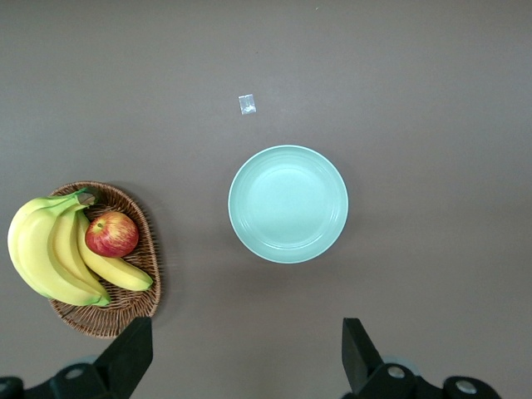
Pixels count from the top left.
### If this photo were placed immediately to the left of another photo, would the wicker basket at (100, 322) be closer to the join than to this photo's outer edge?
no

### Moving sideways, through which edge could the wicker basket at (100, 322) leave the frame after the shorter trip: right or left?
left

